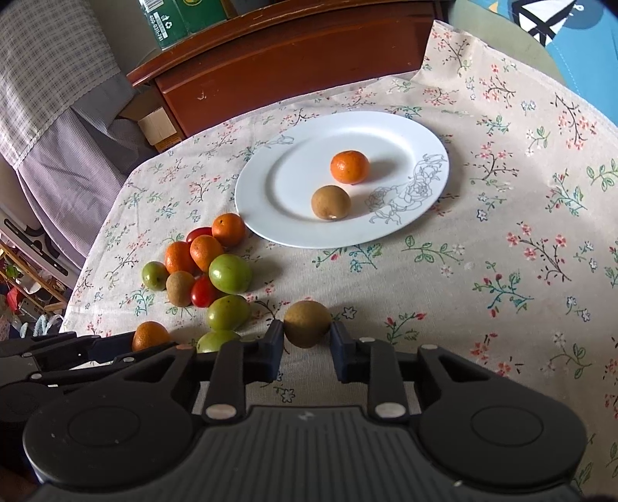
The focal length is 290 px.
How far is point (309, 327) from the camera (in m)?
0.14
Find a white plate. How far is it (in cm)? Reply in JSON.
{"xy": [277, 184], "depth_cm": 27.8}
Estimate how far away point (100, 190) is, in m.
0.52
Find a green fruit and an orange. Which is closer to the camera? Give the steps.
Green fruit: pixel (230, 274), depth ≈ 20.2 cm
Orange: pixel (348, 166), depth ≈ 22.9 cm
Comparison: 20.2 < 22.9
Answer: green fruit
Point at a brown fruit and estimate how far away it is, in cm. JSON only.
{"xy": [179, 285], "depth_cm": 21.4}
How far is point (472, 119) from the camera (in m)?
0.26
